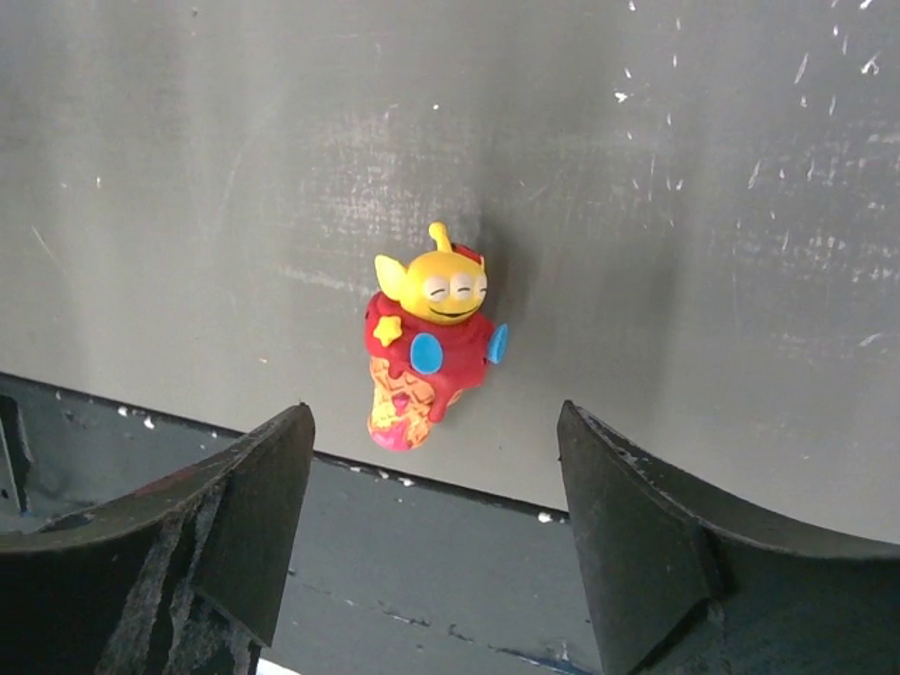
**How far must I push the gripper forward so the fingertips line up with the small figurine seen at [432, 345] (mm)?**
14 millimeters

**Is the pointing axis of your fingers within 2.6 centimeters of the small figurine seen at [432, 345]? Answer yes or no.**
Yes

